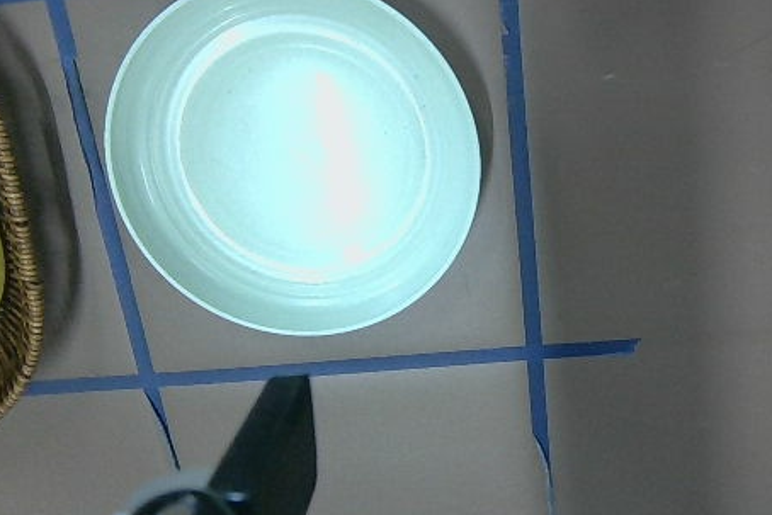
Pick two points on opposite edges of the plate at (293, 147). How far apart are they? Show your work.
Actual size ≈ 19.7 cm
Opposite edges: (106, 153), (478, 153)
Size in the image = 478 − 106 = 372 px
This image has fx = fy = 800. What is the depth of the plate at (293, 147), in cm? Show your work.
Depth = focal length × actual size / size in the image = 800 × 19.7 / 372 = 42.4 cm
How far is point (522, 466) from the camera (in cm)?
50.8
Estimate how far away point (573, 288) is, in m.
0.467
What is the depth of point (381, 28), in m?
0.404
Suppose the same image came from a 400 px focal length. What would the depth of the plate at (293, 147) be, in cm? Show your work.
Depth = focal length × actual size / size in the image = 400 × 19.7 / 372 = 21.2 cm
